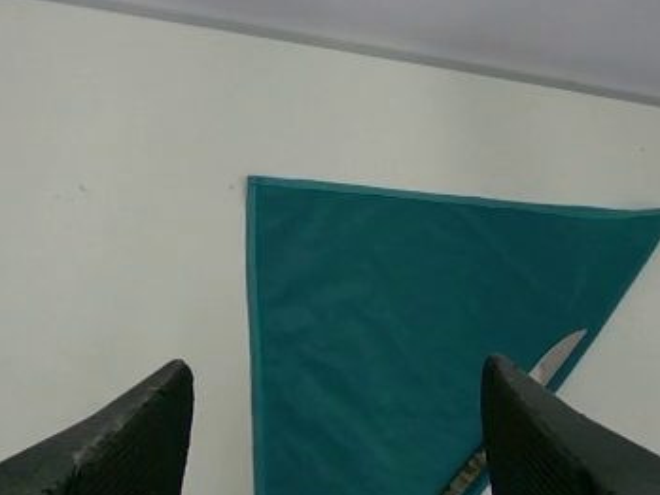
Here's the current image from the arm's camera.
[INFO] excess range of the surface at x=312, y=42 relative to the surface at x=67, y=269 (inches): 9
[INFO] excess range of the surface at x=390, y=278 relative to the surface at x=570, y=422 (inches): 23
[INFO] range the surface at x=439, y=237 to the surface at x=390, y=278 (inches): 3
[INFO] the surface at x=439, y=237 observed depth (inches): 28
